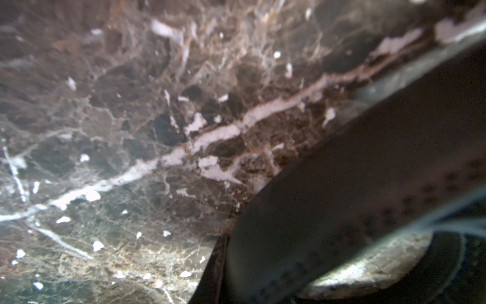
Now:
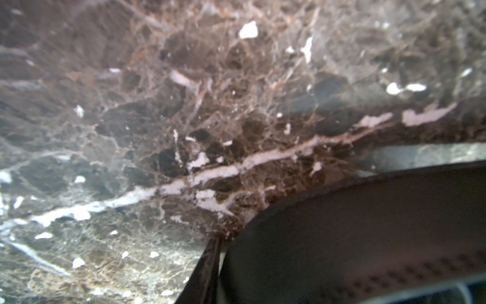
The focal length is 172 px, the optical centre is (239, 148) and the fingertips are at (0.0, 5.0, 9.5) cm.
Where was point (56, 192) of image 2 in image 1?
[65, 174]
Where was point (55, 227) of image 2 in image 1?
[72, 210]
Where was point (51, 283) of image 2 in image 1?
[78, 267]
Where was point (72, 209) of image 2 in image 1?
[83, 190]
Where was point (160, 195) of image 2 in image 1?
[162, 168]
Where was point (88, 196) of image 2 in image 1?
[95, 175]
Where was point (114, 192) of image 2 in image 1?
[118, 168]
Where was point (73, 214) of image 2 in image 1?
[84, 196]
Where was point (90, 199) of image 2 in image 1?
[97, 178]
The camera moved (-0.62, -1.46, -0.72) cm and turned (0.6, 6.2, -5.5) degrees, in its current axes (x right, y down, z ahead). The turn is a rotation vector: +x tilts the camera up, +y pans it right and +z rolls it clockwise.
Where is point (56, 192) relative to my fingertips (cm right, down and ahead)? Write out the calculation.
Same point in image 1: (65, 174)
Lens distortion: small
Corrected for the turn = (65, 174) rotated by (-0.6, -6.2, 5.5) degrees = (20, 159)
Parallax in x = 20 - 56 = -36 px
Pixels from centre = 20 - 239 = -219 px
Depth = (focal length · move right - pixels from centre · move ahead) / parallax = (172 · (-0.62) - (-219) · (-0.72)) / (-36) = (-106.64 - 157.68) / (-36) = -264.32 / (-36) = 7.3 cm
Right of the camera = (x - centre x) · depth / focal length = (56 - 239) · 7.3 / 172 = -7.8 cm
Down from the camera = (y - centre y) · depth / focal length = (192 - 148) · 7.3 / 172 = 1.9 cm
Offset = (right, down, depth) - fingertips = (-7.8, 1.9, 7.3) - (0.0, 5.0, 9.5) = (-7.8, -3.1, -2.2) cm
Between the fingers? no
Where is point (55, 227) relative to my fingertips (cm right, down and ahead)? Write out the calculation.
Same point in image 1: (72, 210)
Lens distortion: small
Corrected for the turn = (72, 210) rotated by (-0.6, -6.2, 5.5) degrees = (24, 201)
Parallax in x = 24 - 55 = -31 px
Pixels from centre = 24 - 239 = -215 px
Depth = (focal length · move right - pixels from centre · move ahead) / parallax = (172 · (-0.62) - (-215) · (-0.72)) / (-31) = (-106.64 - 154.8) / (-31) = -261.44 / (-31) = 8.4 cm
Right of the camera ≈ -9.0 cm
Down from the camera ≈ 3.7 cm
Offset = (right, down, depth) - fingertips = (-9.0, 3.7, 8.4) - (0.0, 5.0, 9.5) = (-9.0, -1.3, -1.1) cm
Between the fingers? no
